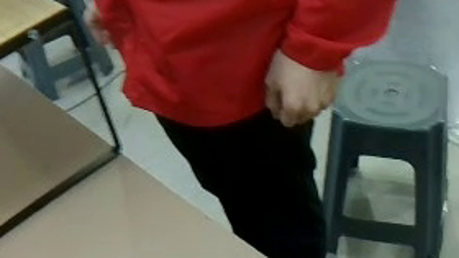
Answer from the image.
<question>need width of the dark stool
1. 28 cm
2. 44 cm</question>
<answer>1.</answer>
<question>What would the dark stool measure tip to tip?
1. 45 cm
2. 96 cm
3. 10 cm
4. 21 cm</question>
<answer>1.</answer>
